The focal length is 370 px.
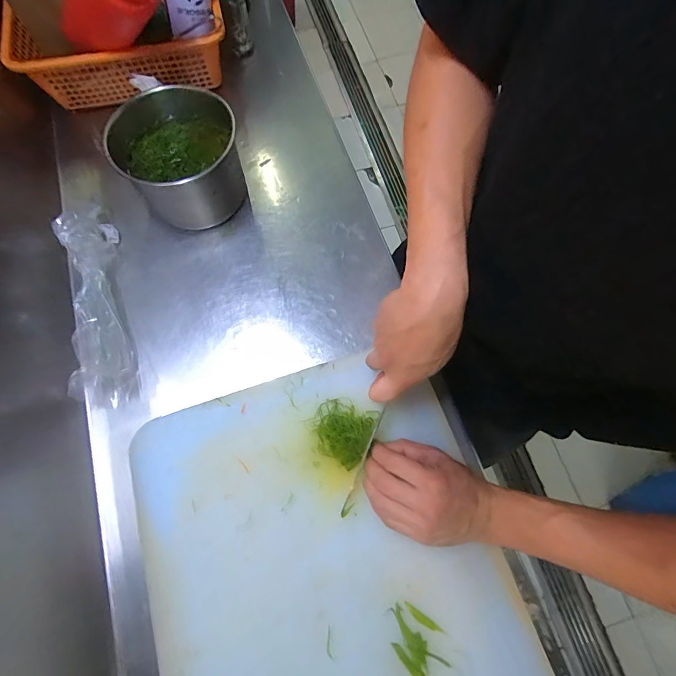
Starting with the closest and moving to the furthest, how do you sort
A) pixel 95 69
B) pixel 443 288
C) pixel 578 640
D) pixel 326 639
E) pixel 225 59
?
1. pixel 443 288
2. pixel 326 639
3. pixel 95 69
4. pixel 225 59
5. pixel 578 640

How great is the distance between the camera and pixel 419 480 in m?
0.331

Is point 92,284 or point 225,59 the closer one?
point 92,284

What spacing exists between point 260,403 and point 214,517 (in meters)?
0.124

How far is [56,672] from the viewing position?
41.3cm

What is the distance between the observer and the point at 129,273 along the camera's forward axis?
1.653 ft

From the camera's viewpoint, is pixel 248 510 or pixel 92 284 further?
pixel 92 284

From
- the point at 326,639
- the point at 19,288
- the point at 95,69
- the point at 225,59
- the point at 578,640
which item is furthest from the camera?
the point at 578,640

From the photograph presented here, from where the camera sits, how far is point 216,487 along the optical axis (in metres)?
0.391

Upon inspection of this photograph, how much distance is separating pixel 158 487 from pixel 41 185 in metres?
0.565

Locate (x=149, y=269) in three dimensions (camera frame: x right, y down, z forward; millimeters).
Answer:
(-261, -95, 511)

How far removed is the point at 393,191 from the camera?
62.63 inches

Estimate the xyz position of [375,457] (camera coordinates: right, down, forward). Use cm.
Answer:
(3.7, 11.9, 36.8)

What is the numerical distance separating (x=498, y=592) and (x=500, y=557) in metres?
0.030

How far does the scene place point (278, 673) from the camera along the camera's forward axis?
1.106 feet

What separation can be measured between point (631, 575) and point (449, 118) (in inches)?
15.05

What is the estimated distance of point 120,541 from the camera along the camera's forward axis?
1.313 ft

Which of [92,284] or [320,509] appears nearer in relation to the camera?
[320,509]

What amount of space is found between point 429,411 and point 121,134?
51.1 cm

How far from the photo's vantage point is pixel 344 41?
5.569 ft

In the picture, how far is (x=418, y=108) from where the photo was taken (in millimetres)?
320

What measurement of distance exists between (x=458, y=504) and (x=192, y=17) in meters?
0.696

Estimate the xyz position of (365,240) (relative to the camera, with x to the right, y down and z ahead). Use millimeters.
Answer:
(40, -139, 525)
